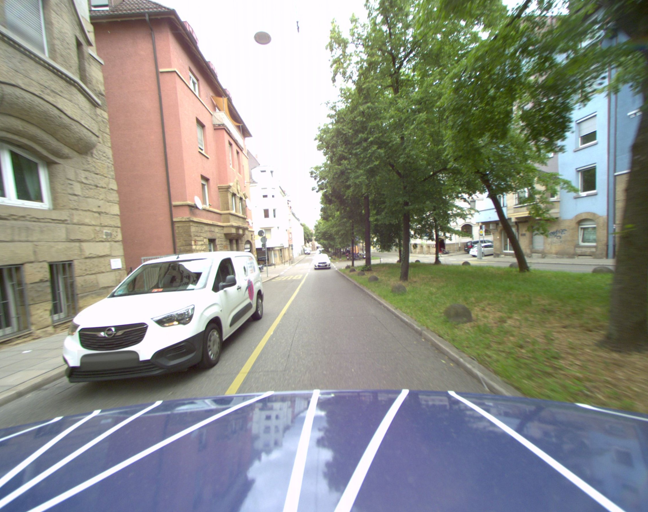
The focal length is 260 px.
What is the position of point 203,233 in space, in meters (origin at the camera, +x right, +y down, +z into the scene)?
(-6.80, -1.24, 14.54)

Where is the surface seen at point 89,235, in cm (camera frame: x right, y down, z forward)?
(-668, -58, 729)

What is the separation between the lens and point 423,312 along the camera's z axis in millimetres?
6188

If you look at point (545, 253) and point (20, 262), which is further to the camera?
point (545, 253)

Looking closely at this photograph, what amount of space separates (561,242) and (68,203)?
92.9 ft

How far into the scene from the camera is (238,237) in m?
20.4

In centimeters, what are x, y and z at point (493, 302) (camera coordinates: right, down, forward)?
(403, 112, 638)

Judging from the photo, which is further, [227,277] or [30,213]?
[30,213]

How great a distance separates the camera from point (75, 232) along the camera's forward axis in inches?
269

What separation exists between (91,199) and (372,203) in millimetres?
15499

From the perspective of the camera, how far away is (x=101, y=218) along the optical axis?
25.5 feet

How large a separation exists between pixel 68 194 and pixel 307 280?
512 inches

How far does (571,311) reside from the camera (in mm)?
5108

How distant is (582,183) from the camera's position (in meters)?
19.2

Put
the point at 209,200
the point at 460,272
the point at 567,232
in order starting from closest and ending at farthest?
1. the point at 460,272
2. the point at 209,200
3. the point at 567,232

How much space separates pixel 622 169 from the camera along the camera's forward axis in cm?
1620

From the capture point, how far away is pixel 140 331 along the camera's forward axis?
3124 mm

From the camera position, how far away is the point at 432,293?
857cm

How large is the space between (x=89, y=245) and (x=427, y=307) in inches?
373

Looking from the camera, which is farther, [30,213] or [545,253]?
[545,253]

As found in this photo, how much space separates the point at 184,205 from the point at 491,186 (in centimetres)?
1387

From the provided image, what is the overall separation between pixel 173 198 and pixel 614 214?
25.8 m

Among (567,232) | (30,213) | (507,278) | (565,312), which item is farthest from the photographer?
(567,232)
